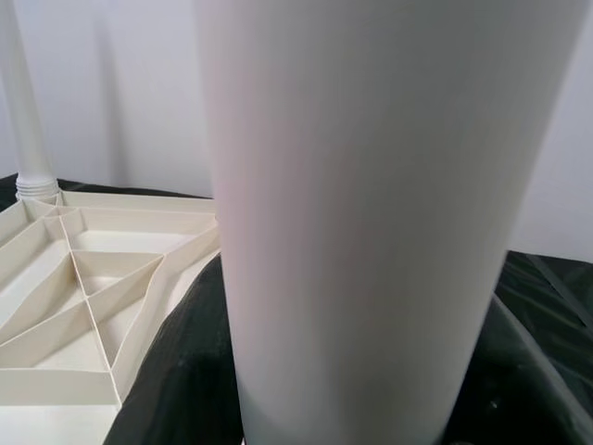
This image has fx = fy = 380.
Is the separation between the spot at (475, 47) and the camera under 1.9 cm? (Y/N)
N
distance camera the spot at (301, 169)
Use cm. Use a full sentence.
Looking through the camera, the spot at (301, 169) is about 5.0 cm away.
Estimate the camera's range to the spot at (42, 387). Use cm. Use a full sentence.
From the look of it, the spot at (42, 387) is 26.2 cm from the camera.
Quick one: depth of the spot at (34, 422)? Use cm. Use a full sentence.
The z-distance from the camera to the spot at (34, 422) is 23.8 cm.
dist the spot at (42, 387) to the spot at (343, 358)? Use cm. Use a full sentence.
The distance of the spot at (42, 387) from the spot at (343, 358) is about 29.0 cm.
